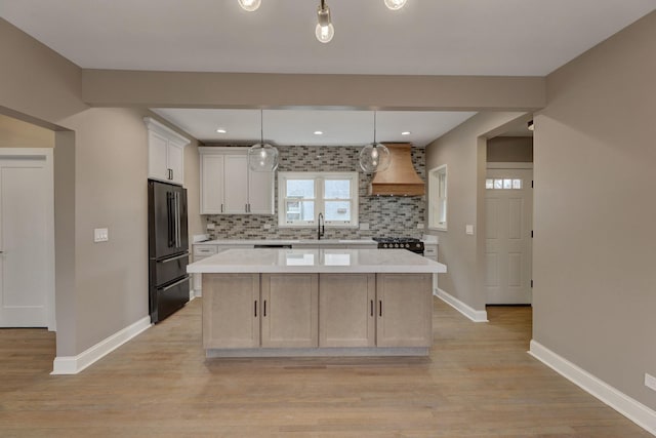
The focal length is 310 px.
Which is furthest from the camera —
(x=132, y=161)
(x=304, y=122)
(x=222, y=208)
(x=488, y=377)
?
(x=222, y=208)

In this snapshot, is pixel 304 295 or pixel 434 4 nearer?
pixel 434 4

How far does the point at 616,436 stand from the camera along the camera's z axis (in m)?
1.98

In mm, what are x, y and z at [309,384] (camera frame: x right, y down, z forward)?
(-156, 1355, 2578)

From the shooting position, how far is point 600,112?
241 centimetres

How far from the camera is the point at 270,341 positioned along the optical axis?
2.98 metres

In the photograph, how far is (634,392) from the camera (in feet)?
7.02

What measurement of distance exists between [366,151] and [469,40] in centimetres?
138

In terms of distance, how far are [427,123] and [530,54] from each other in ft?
6.40

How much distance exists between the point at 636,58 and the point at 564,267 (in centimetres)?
163

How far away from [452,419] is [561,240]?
180 centimetres

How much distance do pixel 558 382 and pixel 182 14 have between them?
3988 millimetres

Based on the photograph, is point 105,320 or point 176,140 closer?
point 105,320

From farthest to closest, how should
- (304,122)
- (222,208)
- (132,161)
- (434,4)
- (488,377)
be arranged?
(222,208)
(304,122)
(132,161)
(488,377)
(434,4)

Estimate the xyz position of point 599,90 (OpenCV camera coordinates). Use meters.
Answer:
(2.09, -0.99, 2.42)

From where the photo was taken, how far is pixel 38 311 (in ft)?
12.5

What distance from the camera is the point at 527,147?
15.5ft

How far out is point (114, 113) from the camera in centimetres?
330

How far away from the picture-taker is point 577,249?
2.60 meters

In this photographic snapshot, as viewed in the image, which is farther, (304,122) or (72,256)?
(304,122)

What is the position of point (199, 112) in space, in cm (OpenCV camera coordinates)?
(-165, -137, 402)

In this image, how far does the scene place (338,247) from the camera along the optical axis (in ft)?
17.8

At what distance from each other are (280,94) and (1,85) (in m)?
1.95
